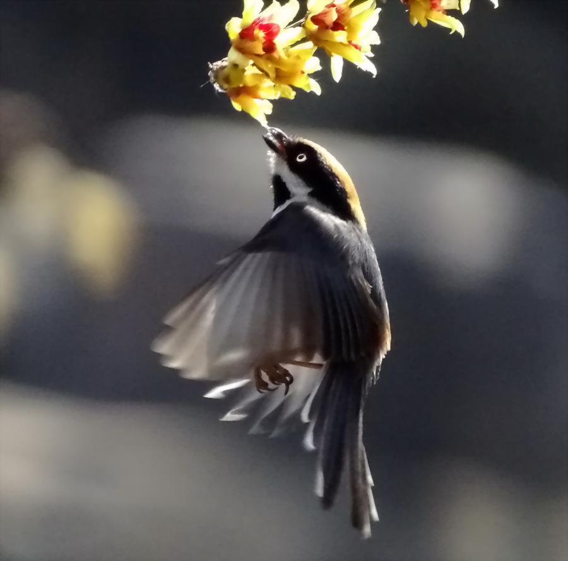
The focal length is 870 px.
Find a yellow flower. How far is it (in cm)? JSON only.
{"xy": [248, 88], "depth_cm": 20.1}
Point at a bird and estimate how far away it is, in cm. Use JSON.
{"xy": [295, 320], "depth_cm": 22.2}
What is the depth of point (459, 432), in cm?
28.6
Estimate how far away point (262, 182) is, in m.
0.269
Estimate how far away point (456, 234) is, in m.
0.294
